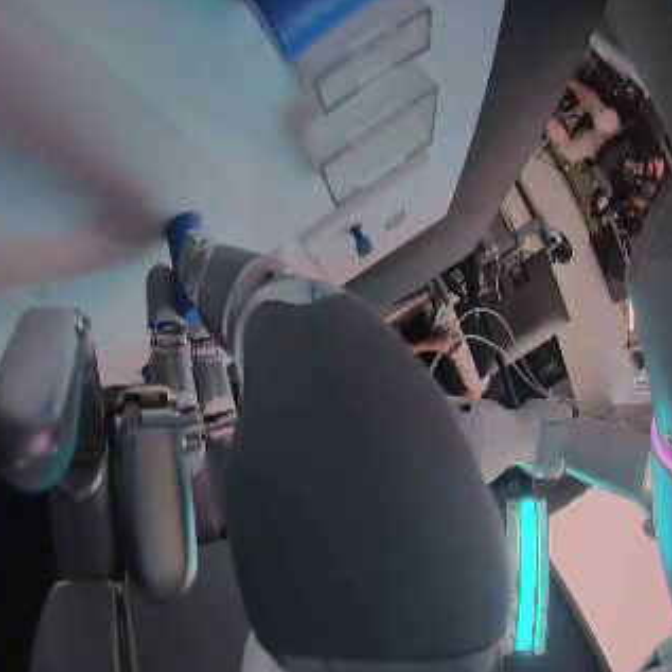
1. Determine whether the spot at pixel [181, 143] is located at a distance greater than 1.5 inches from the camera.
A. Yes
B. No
A
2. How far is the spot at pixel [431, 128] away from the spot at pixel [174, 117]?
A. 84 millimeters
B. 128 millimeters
B
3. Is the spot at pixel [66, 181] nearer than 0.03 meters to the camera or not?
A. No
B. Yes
A
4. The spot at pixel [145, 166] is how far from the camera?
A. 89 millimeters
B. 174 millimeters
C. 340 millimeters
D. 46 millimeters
A
